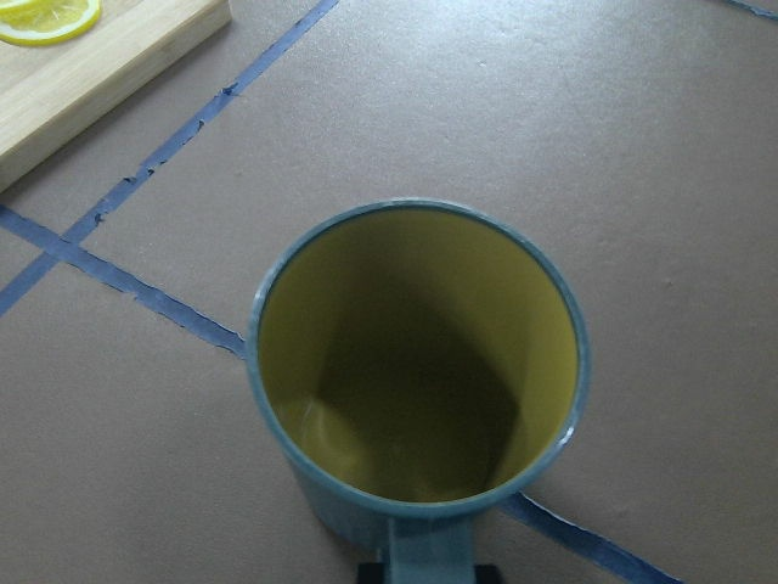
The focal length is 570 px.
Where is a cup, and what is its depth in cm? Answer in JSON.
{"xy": [417, 347], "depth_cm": 21.1}
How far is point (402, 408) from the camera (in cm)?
21.8
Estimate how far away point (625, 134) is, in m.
0.32
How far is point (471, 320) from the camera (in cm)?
19.0
